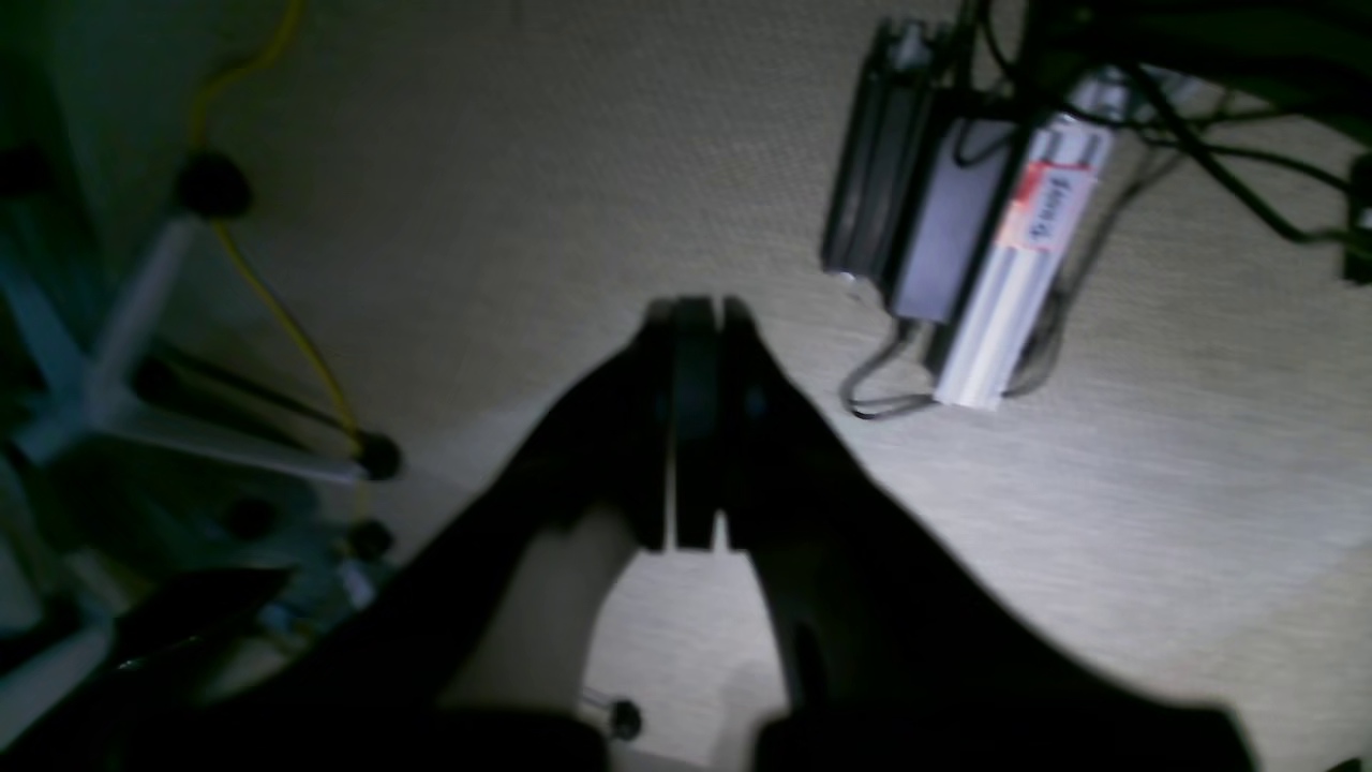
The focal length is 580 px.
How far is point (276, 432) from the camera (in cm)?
103.9
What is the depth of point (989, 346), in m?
0.624
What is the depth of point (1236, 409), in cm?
65.5
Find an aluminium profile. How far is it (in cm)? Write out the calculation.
Pixel: (1013, 268)
Edges: (958, 404), (1081, 122)
Span in pixels = √((1081 - 958)² + (404 - 122)²) = 308 px
True span ≈ 30.1 cm
Depth = focal length × true span / span in pixels = 580 × 30.1 / 308 = 56.7 cm
